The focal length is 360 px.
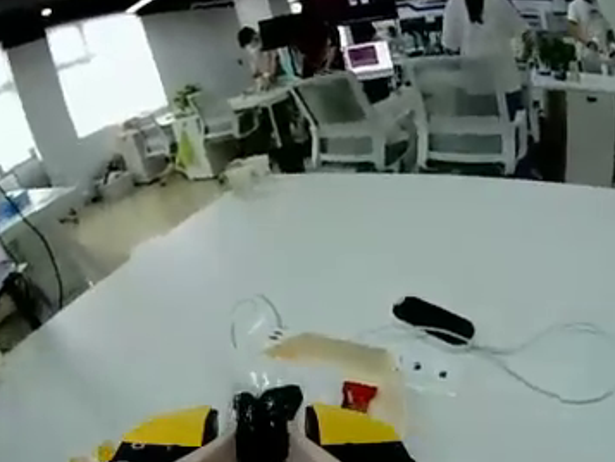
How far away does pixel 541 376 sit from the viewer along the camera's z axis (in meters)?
0.325

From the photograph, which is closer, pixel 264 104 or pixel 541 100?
pixel 541 100

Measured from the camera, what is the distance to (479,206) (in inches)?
27.21

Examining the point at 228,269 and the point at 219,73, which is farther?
the point at 219,73

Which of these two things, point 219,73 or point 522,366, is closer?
point 522,366

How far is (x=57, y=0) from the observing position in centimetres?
286.4

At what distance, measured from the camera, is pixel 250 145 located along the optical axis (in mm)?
3817

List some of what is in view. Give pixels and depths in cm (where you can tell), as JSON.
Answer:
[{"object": "white cable", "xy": [550, 364]}, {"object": "container", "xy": [317, 355], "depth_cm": 42.4}]

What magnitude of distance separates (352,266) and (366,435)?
51.9 cm

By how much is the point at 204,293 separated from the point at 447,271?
40.8 centimetres

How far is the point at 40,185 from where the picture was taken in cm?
376.1

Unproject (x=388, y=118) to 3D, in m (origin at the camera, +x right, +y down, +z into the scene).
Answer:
(0.432, -0.586, 1.809)

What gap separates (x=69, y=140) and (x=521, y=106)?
5008mm

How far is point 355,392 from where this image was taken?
0.360 m

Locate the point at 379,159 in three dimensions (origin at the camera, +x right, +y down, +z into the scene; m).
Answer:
(0.384, -0.373, 1.861)

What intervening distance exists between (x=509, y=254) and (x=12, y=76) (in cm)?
527.4

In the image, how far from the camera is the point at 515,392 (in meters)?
0.321

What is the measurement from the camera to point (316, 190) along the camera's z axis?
936 mm
